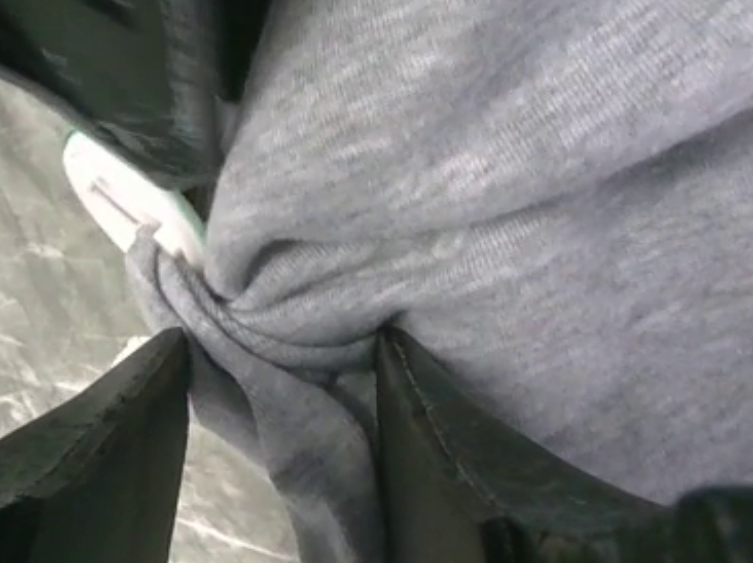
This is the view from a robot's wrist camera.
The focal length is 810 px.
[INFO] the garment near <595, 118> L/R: right
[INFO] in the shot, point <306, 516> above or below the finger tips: below
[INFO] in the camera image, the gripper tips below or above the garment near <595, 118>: below
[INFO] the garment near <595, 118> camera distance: 4 inches
